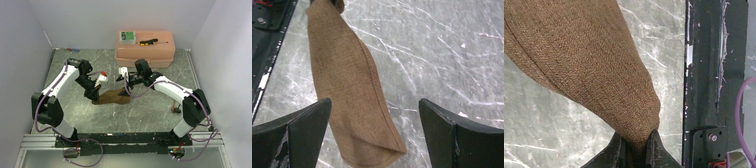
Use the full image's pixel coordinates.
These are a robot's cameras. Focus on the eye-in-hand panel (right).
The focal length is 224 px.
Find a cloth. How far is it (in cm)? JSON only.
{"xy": [571, 50], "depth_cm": 11.2}
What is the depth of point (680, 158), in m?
0.364
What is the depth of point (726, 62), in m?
0.366
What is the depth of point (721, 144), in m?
0.384
